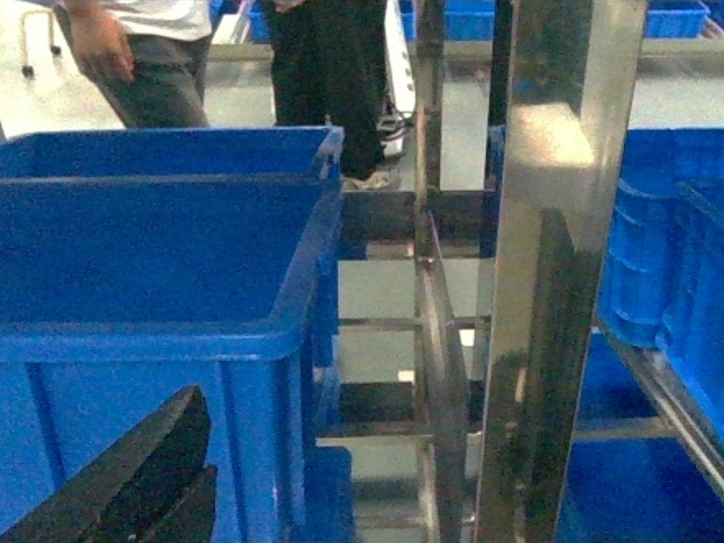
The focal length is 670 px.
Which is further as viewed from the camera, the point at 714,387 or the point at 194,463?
the point at 714,387

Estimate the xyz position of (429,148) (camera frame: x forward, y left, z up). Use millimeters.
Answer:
(1002, -103, 188)

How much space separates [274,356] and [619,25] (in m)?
0.24

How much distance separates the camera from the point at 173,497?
0.09m

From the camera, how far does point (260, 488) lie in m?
0.40

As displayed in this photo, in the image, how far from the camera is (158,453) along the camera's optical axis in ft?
0.29

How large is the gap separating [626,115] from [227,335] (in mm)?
227

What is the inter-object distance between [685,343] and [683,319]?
2.2 cm

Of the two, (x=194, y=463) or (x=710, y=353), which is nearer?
(x=194, y=463)

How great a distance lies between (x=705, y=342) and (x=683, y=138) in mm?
564

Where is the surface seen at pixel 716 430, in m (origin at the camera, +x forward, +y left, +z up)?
(0.509, -0.283, -0.128)

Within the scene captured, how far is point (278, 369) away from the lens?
0.38 metres

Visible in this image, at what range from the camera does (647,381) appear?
0.65 m

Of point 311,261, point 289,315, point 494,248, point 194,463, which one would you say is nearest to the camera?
point 194,463

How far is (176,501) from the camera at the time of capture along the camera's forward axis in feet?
0.30

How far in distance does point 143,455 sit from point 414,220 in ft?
3.19

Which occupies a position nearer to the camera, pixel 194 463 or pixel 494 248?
pixel 194 463

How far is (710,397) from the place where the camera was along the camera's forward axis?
1.730 ft

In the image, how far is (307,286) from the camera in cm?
40.6

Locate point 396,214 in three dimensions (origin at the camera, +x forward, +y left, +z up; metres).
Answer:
(1.060, -0.056, 0.092)

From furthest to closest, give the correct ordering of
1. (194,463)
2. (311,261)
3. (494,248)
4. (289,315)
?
(311,261) > (289,315) > (494,248) > (194,463)

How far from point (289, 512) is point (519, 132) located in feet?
1.04

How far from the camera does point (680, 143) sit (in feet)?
3.23
